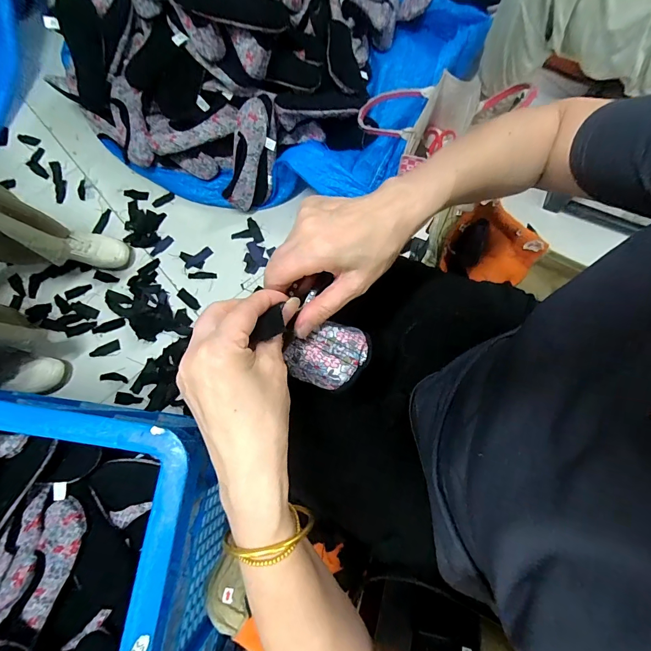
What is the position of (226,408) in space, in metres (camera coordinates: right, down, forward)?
(-0.056, 0.047, 0.202)

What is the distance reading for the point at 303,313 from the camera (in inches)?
10.92

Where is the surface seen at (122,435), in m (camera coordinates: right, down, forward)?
(-0.174, 0.094, 0.308)

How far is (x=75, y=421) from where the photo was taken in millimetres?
315

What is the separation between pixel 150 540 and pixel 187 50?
1.04m

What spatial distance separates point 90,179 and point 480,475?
1.24 metres

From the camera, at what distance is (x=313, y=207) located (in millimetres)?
270

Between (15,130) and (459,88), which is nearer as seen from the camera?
(459,88)

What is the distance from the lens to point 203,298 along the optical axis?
92.3cm

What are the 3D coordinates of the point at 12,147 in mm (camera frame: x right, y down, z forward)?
(-970, -554, 1113)

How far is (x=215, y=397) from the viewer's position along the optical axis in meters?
0.20

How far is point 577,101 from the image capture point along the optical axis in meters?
0.34

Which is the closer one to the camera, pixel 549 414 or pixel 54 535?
pixel 549 414

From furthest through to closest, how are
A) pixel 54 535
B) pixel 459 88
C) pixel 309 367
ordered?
pixel 459 88, pixel 54 535, pixel 309 367

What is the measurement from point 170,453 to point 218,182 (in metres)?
0.86

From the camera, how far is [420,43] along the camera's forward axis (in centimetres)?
118.8

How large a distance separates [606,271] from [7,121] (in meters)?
1.60

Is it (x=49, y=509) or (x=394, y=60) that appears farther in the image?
(x=394, y=60)

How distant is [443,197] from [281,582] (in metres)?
0.29

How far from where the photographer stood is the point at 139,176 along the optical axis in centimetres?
103.1

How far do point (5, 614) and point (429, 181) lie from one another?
874 millimetres

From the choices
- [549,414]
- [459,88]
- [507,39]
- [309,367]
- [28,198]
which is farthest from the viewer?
[28,198]

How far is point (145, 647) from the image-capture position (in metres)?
0.27
